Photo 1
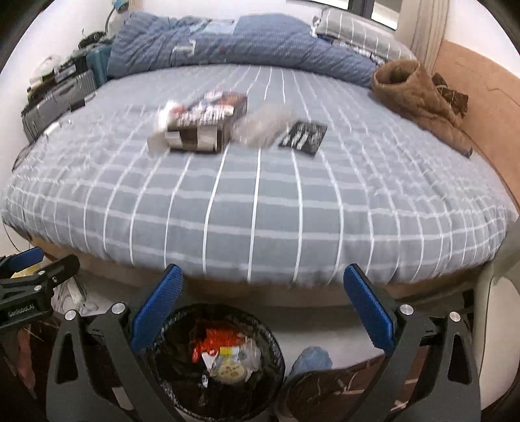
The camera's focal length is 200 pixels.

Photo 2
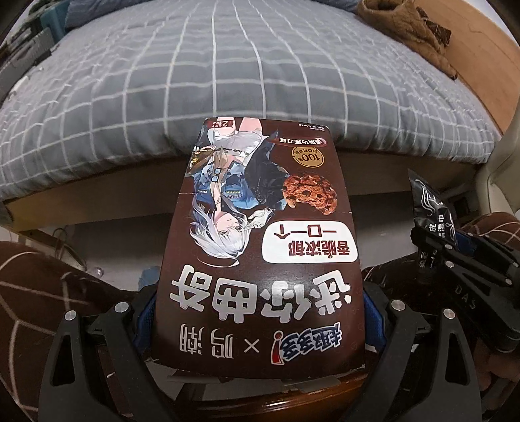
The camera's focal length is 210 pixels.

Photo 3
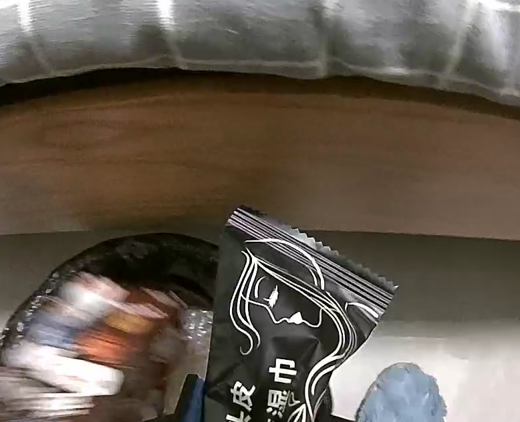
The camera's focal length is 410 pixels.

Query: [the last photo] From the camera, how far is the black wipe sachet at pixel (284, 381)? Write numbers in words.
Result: Ten centimetres
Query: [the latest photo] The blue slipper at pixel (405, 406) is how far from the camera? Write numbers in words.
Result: Forty-four centimetres
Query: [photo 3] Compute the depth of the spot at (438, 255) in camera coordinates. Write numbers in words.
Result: Fifty-six centimetres
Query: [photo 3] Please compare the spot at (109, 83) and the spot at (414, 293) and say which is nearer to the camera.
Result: The spot at (109, 83)
